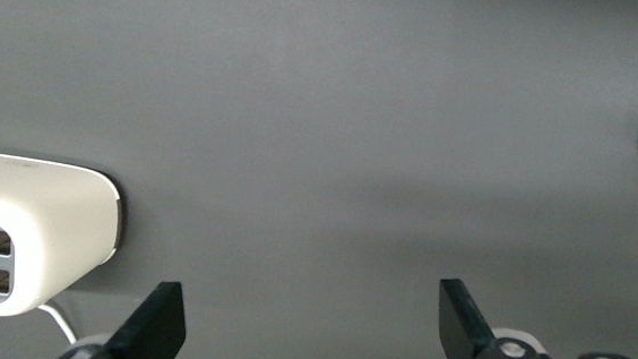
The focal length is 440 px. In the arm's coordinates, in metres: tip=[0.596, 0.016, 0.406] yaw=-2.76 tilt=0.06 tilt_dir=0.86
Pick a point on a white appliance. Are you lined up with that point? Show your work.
White appliance: at (32, 230)
Going straight down, the gripper lands at: (348, 154)
Offset right in the image ≈ -0.312 m
Offset up in the image ≈ -0.049 m
Image right, in the arm's axes = (cos(yaw), sin(yaw)) = (cos(-2.76), sin(-2.76)) = (-0.928, -0.372)
Image up, in the arm's axes = (-sin(yaw), cos(yaw)) = (0.372, -0.928)
Move = offset right × image right + offset up × image up = -0.312 × (-0.928, -0.372) + (-0.049) × (0.372, -0.928) = (0.271, 0.162) m
Target = tip + move = (0.596, 0.016) + (0.271, 0.162) = (0.867, 0.178) m
Length of the move = √(0.271² + 0.162²) = 0.316 m
Lined up (within 0.02 m)? 0.316 ≥ 0.02, so no
